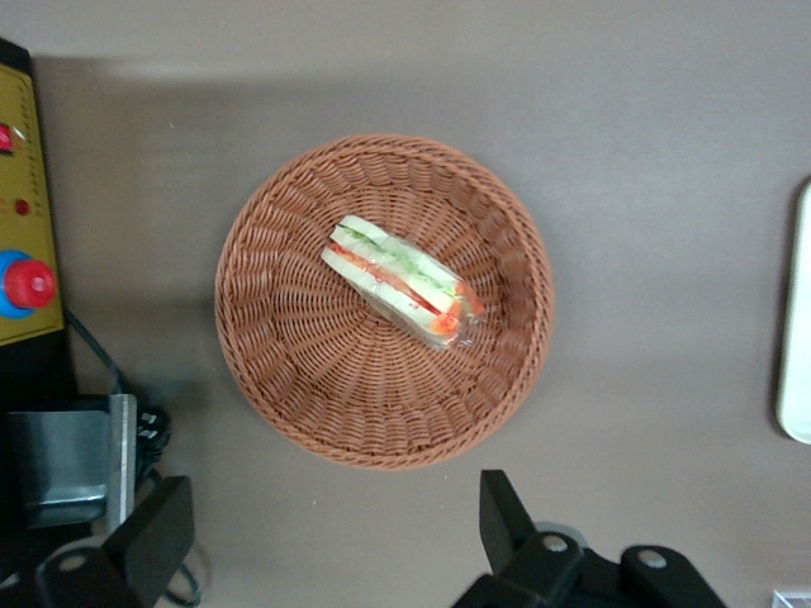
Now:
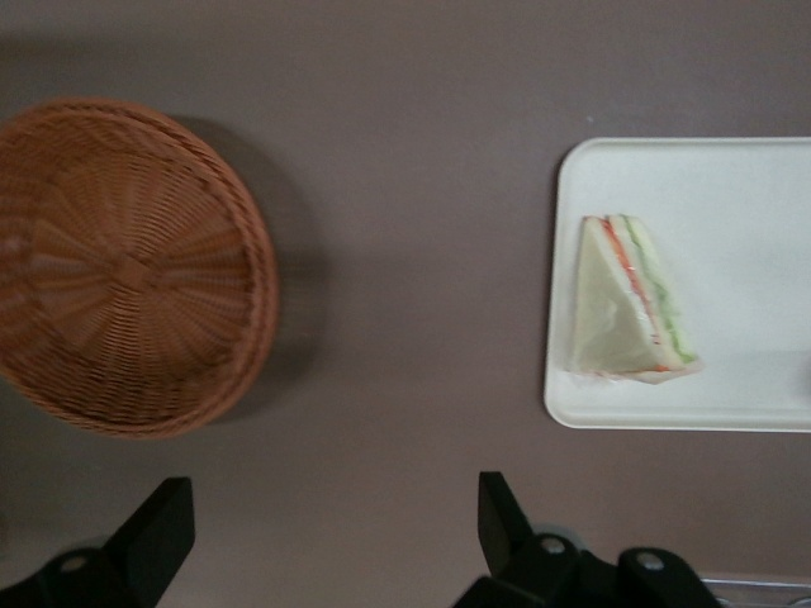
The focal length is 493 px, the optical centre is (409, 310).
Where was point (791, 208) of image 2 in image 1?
out of view
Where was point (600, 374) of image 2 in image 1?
out of view
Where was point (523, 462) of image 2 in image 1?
[750, 479]
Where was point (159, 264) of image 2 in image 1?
hidden
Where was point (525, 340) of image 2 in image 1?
[756, 357]
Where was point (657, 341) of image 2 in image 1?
out of view
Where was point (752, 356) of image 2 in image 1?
out of view
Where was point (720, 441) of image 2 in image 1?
out of view
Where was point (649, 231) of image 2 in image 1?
out of view
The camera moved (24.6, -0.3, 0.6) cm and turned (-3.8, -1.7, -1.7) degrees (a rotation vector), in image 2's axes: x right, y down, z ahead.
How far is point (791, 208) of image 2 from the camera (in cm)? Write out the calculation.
Same point in image 1: out of view, so can't triangulate
Depth by eye: about 42.6 cm
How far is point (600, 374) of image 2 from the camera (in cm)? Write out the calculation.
Same point in image 1: out of view, so can't triangulate
Depth by eye: about 46.9 cm
